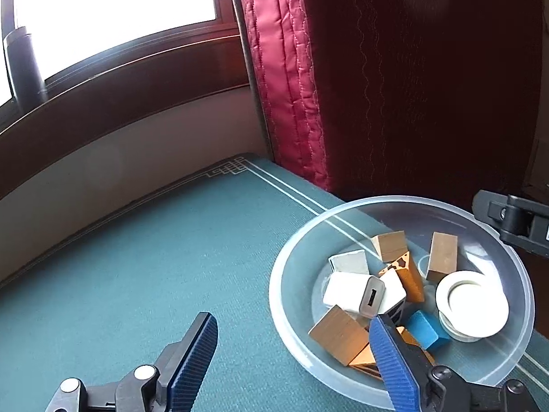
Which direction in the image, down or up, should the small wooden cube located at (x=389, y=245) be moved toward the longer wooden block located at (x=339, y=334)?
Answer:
Down
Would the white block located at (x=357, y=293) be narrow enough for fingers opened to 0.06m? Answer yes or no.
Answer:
Yes
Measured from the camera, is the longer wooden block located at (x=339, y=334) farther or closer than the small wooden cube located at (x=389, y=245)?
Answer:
Closer
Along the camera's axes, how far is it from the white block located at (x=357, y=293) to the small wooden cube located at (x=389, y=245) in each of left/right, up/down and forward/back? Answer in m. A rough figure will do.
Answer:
Right: 0.05m, up: 0.03m and forward: 0.07m
